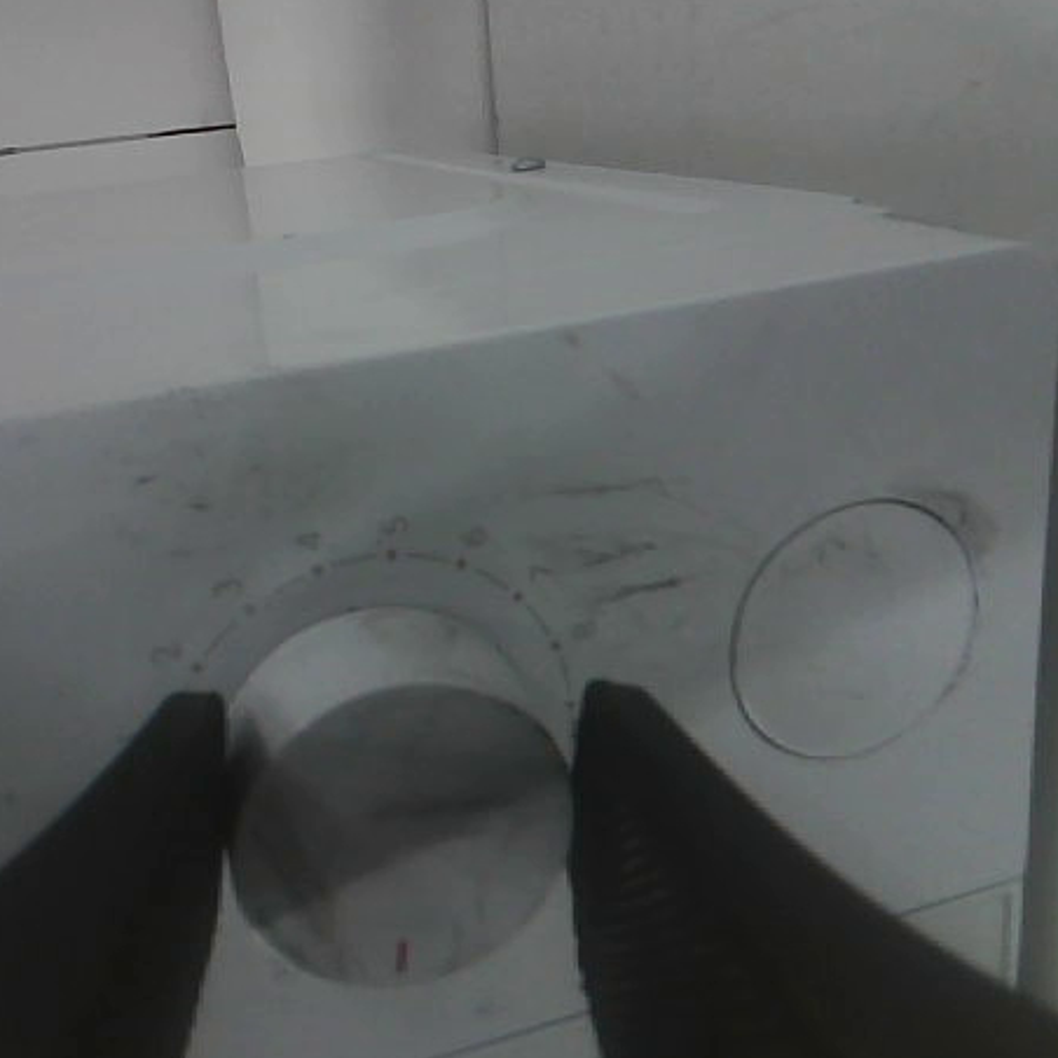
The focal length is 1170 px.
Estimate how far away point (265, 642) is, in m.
0.13
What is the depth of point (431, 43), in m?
0.42
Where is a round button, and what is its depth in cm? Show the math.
Position in the image: (857, 630)
Edge pixels: (754, 728), (952, 529)
Apparent size = sqrt((952 - 754)^2 + (728 - 529)^2) = 281 px
Actual size ≈ 3.5 cm
Depth = focal length * actual size / apparent size = 1170 * 3.5 / 281 = 14.6 cm
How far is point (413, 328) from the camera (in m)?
0.13
